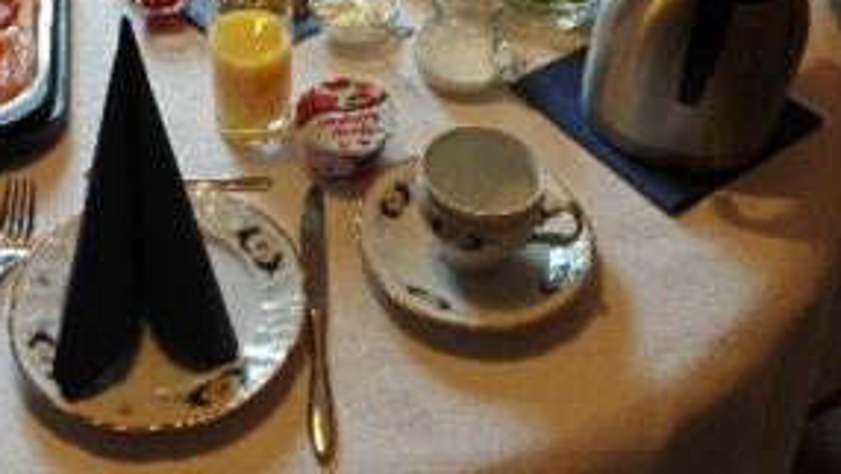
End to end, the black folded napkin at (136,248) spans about 224 millimetres.
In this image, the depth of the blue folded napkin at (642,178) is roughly 1257 millimetres.
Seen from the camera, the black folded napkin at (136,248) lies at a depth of 1151 millimetres.
